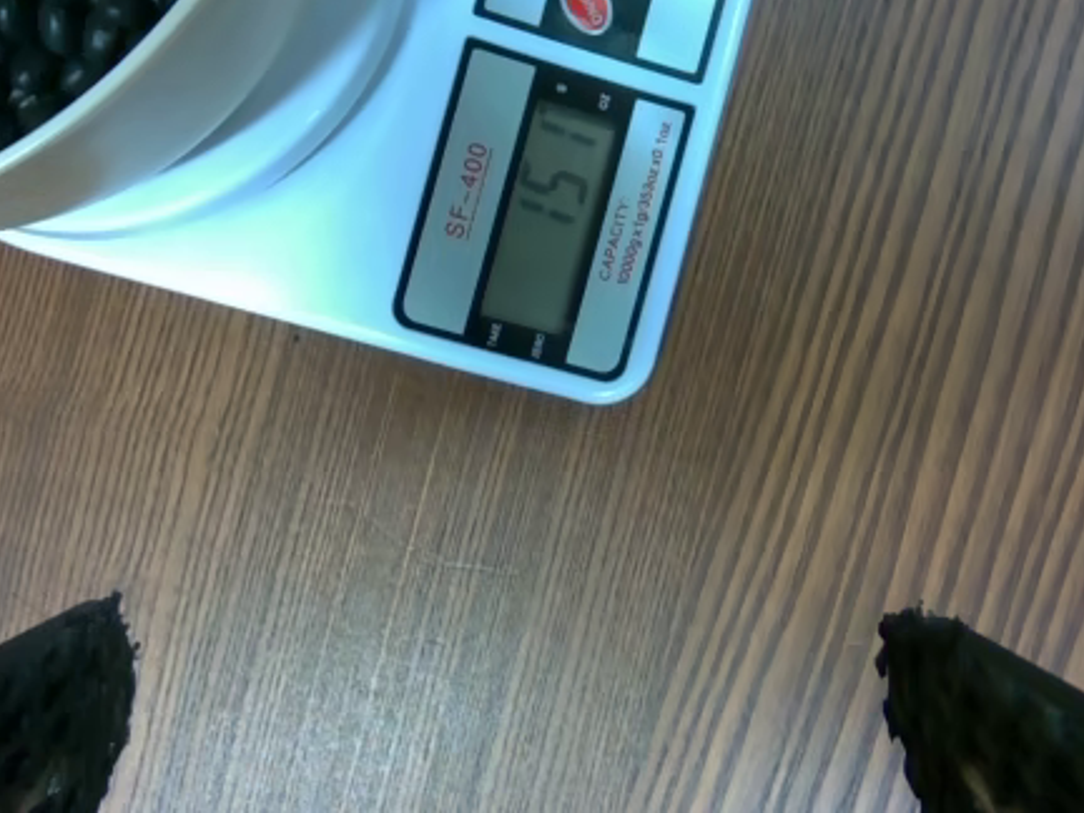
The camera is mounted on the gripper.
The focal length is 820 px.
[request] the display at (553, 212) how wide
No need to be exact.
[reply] Approx. 20mm
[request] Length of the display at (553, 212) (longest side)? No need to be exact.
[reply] Approx. 51mm
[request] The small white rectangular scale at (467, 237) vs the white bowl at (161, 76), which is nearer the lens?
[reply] The white bowl
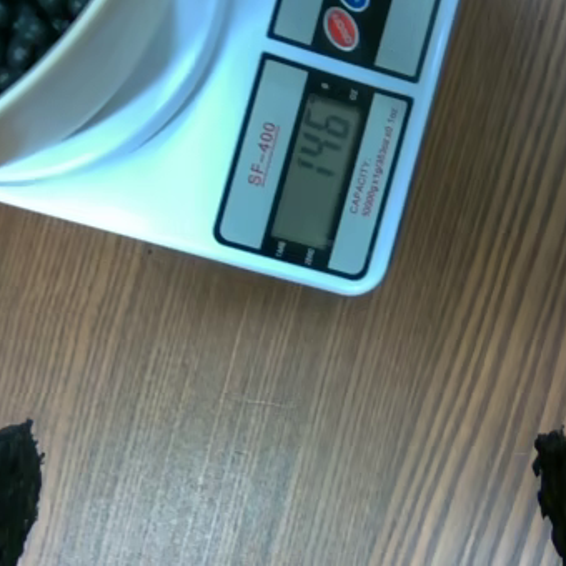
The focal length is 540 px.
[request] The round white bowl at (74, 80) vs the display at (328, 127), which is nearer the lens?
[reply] The round white bowl
